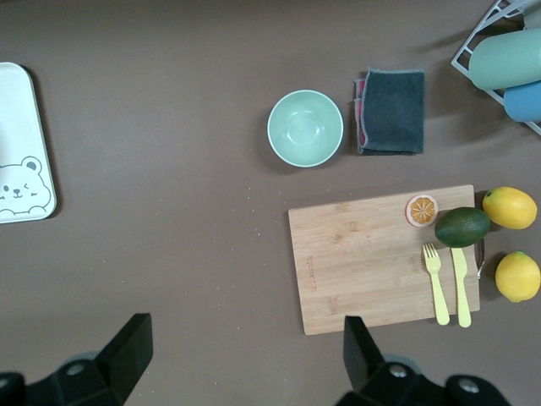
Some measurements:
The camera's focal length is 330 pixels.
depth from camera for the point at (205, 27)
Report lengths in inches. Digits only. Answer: 21
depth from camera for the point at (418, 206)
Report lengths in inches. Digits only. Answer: 23
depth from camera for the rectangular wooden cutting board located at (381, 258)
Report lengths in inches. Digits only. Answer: 23
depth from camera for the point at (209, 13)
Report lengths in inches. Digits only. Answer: 21
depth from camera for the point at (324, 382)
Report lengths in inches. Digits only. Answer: 25
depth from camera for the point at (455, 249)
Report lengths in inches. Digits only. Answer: 23
